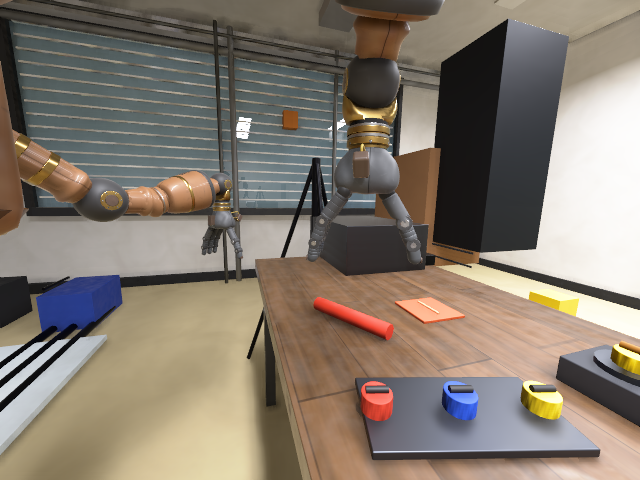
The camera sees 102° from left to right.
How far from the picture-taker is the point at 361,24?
0.965 feet

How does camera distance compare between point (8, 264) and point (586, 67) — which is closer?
point (8, 264)

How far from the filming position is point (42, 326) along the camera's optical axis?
2.02 meters

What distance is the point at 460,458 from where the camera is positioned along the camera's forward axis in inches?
12.19

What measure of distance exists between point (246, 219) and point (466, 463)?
3.35 metres

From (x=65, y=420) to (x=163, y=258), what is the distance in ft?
7.08

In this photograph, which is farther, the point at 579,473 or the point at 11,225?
the point at 579,473

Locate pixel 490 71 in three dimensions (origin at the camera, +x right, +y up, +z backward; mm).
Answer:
(1109, 1096, -1680)

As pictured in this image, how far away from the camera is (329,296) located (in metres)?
0.82

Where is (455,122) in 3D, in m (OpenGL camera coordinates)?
(1.030, 0.893, -1.961)

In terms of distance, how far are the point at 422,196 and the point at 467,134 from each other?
0.55 meters

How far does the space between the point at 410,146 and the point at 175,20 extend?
3.33 metres

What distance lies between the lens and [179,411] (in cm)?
131.6

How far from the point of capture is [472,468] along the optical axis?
300mm

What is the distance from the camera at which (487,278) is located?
3631 millimetres

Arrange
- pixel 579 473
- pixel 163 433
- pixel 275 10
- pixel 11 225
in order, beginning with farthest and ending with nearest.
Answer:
pixel 275 10
pixel 163 433
pixel 579 473
pixel 11 225

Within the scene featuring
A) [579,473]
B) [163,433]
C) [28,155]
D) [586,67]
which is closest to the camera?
[579,473]

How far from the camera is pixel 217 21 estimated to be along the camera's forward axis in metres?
2.87

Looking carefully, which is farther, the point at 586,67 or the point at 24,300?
the point at 586,67

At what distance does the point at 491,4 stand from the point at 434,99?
1403 mm

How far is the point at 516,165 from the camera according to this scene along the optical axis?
69.52 inches

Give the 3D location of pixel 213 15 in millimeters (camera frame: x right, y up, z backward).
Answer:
(-1145, 2414, -2776)

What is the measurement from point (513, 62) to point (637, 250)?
2.62m
